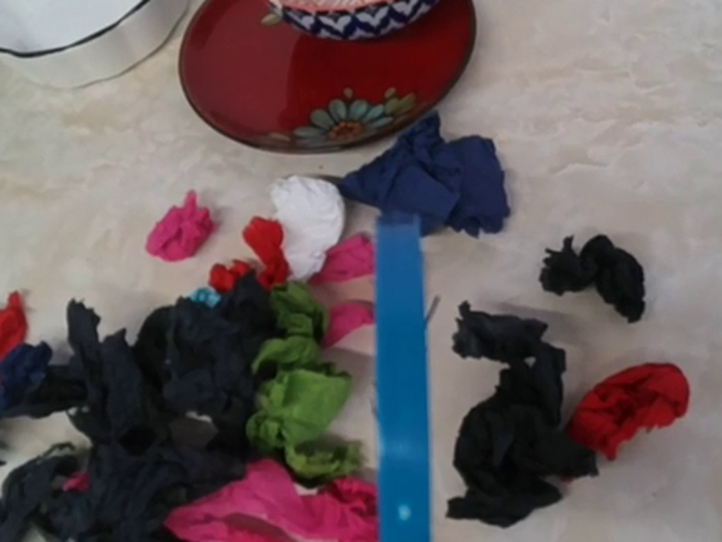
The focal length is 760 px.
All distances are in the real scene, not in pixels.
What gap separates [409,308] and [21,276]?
11.50 inches

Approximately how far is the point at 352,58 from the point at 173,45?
115mm

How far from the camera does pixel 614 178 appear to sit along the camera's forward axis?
34.1 centimetres

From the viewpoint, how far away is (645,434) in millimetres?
284

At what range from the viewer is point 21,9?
1.474ft

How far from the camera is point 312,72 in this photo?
1.285ft

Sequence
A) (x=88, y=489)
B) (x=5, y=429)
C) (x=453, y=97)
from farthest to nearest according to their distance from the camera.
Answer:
(x=453, y=97), (x=5, y=429), (x=88, y=489)

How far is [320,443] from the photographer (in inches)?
11.95

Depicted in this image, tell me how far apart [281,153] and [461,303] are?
0.374ft

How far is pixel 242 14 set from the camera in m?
0.416

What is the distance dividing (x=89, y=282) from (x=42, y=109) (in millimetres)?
131

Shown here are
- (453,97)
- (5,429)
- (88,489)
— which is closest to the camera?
(88,489)

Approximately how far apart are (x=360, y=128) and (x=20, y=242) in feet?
0.614

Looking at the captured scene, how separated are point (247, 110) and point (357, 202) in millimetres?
79

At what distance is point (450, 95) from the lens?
14.91 inches

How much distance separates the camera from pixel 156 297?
13.76 inches

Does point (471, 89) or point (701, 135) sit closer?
point (701, 135)

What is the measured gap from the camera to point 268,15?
0.417 metres

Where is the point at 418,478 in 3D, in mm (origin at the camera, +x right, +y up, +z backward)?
(9, -34, -123)

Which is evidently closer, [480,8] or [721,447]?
[721,447]

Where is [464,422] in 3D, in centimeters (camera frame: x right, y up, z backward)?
(3.8, -5.7, -27.9)

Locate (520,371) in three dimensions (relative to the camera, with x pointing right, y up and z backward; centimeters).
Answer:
(6.1, -3.9, -28.6)

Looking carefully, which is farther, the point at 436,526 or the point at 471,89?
the point at 471,89
